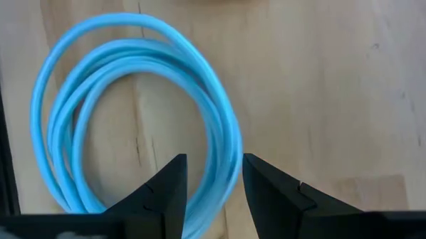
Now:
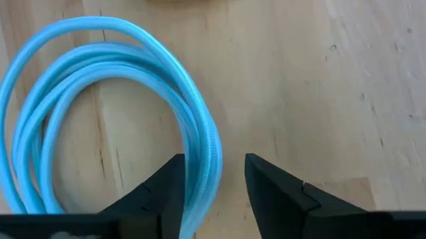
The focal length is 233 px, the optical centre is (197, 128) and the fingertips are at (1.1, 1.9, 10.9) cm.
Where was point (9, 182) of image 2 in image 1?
[47, 169]
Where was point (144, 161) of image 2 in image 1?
[178, 151]
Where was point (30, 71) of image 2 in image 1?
[68, 60]
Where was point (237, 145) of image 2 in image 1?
[265, 137]
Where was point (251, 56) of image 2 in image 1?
[288, 53]
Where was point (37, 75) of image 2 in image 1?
[73, 65]
